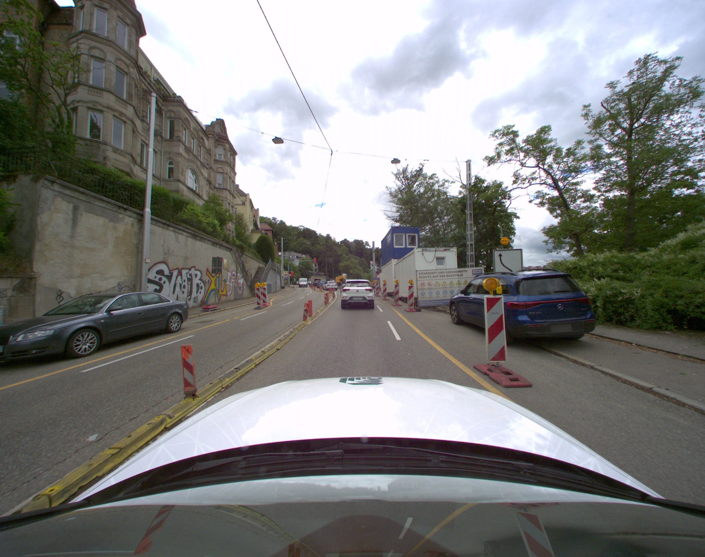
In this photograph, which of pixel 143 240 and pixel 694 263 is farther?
pixel 143 240

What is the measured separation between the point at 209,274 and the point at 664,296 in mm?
20272

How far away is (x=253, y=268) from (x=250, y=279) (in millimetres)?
1872

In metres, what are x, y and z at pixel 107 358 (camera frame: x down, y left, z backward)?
(1.74, 5.41, -5.71)

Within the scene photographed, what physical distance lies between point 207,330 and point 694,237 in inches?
617

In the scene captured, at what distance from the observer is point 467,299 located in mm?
7824

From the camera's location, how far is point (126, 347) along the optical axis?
22.2 feet

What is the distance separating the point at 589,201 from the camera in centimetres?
1333

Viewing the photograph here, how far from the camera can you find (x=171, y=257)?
1348 cm

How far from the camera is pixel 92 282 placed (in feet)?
31.2

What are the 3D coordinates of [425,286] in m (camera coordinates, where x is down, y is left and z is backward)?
(0.52, -3.85, -14.93)

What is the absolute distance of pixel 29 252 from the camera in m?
7.83

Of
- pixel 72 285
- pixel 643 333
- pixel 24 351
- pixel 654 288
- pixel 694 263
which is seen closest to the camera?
pixel 24 351

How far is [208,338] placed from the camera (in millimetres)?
7451

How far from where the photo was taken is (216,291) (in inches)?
715

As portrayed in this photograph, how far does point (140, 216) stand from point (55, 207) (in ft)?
10.3

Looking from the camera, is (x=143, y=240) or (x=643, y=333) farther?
(x=143, y=240)

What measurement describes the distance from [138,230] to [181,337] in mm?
6734

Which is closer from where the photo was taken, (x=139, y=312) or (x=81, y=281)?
(x=139, y=312)

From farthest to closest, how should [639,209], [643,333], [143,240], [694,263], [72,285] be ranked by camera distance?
[639,209] → [143,240] → [72,285] → [694,263] → [643,333]

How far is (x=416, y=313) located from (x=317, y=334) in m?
5.80

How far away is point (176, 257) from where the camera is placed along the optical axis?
13.9 m

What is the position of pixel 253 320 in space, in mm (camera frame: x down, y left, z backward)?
(1730, 4151, -10587)
